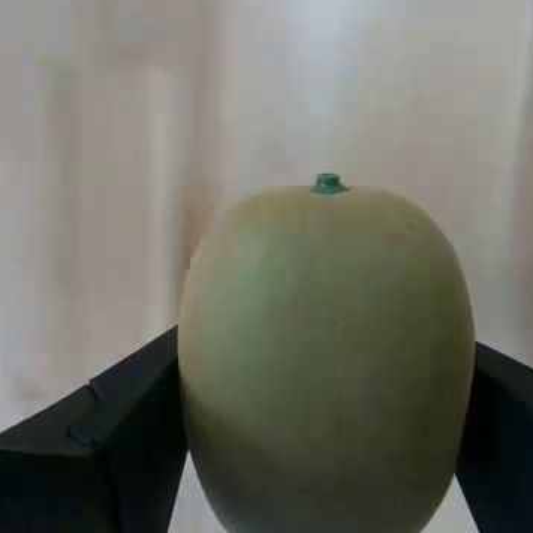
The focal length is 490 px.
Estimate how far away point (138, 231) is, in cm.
14.9
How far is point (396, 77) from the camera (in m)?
0.134
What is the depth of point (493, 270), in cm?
14.1
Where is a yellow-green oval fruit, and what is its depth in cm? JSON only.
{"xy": [327, 336], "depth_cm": 7.3}
